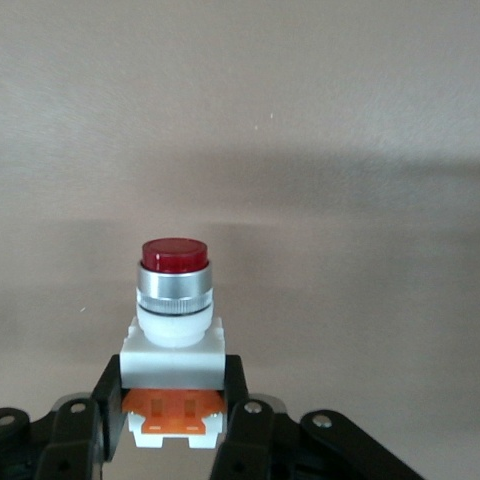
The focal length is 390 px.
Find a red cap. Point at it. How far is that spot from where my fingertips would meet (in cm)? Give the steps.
Where the fingertips would meet: pixel (174, 390), depth ≈ 16.4 cm
Red cap: pixel (166, 255), depth ≈ 13.0 cm
Forward = object depth − fingertip depth = 13.0 − 16.4 = -3.4 cm
Right of the fingertips ≈ -0.1 cm
Down from the fingertips ≈ -5.8 cm
Distance = √(forward² + right² + down²) = √((-3.4)² + (-0.1)² + (-5.8)²) = 6.7 cm
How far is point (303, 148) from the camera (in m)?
0.20
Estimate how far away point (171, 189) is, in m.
0.21
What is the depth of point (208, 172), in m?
0.20
